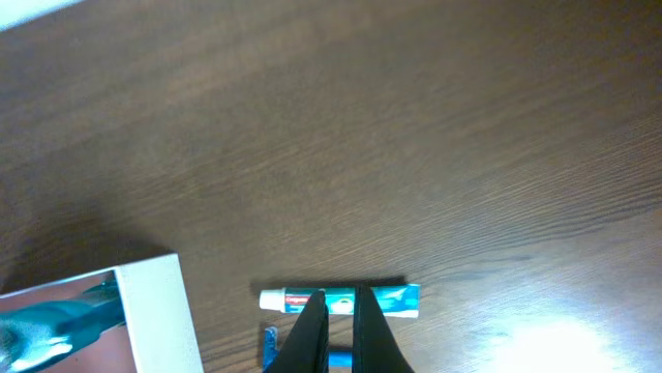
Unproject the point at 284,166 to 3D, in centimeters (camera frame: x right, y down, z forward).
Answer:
(-4.4, -1.9, 34.2)

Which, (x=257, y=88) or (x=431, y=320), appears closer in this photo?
(x=431, y=320)

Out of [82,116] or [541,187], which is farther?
[82,116]

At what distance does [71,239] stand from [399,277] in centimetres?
33.4

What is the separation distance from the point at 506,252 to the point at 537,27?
23.8 centimetres

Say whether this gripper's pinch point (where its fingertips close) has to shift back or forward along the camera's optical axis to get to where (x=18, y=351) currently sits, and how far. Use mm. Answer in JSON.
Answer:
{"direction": "forward", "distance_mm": 110}

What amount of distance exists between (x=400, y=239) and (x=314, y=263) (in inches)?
3.46

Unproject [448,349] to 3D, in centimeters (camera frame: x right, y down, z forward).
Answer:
(11.5, 15.7, 31.9)

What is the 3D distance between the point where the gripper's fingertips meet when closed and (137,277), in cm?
23.6

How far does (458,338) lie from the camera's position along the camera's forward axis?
32.0 centimetres

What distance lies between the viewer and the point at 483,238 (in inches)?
12.96

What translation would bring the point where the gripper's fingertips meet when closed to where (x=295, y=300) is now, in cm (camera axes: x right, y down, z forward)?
(-3.0, 7.1, 21.3)

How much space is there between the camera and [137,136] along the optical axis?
1.150 ft

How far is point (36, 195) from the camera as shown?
34.7 centimetres

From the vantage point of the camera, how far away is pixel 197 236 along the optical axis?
33.7 centimetres

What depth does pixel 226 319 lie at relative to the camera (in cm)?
32.8

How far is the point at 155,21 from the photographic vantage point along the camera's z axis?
1.195 feet

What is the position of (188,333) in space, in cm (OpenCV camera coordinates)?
(-13.4, 14.2, 32.0)

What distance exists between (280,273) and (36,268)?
0.250 m

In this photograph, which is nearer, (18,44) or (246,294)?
(246,294)

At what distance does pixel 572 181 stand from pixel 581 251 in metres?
0.068

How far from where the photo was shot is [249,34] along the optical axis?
35.9 centimetres

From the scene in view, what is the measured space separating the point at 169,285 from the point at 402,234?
22.8cm

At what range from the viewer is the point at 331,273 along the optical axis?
330 mm

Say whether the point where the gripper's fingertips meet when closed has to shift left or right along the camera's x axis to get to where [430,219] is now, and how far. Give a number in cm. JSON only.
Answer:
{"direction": "right", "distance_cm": 10.2}
